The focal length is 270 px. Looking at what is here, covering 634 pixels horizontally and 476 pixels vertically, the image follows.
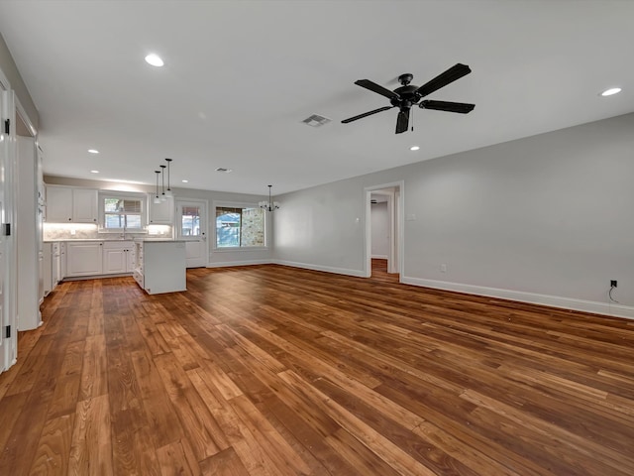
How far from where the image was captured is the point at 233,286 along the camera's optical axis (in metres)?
5.55

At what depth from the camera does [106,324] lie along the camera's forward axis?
324cm

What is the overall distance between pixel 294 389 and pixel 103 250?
22.8ft

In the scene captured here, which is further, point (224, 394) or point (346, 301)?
point (346, 301)

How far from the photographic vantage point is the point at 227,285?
5668 mm

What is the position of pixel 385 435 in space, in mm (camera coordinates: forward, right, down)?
(1413, 359, 1029)

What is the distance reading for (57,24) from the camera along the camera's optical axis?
1.88 metres

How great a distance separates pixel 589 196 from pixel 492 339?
2.64 meters

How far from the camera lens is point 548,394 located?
1.79 meters

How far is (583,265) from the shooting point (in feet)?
12.1

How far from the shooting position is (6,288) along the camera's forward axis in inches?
81.7

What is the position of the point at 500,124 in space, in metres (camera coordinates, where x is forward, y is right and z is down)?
(3.63, 2.46, -1.52)

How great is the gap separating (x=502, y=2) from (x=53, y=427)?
3.66 meters

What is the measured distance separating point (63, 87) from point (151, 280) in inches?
125

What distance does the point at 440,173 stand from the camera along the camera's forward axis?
16.9 ft

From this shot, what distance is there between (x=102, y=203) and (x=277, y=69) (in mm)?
6851

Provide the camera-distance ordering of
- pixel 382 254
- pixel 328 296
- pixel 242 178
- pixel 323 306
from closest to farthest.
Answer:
pixel 323 306 → pixel 328 296 → pixel 242 178 → pixel 382 254

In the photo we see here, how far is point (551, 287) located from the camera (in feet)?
13.0

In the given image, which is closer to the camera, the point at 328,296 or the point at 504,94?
the point at 504,94

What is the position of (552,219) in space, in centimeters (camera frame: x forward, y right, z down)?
(393, 341, -27)

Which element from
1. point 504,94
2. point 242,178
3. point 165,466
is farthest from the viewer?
point 242,178

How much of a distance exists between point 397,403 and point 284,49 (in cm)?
267

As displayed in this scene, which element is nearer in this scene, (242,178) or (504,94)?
(504,94)
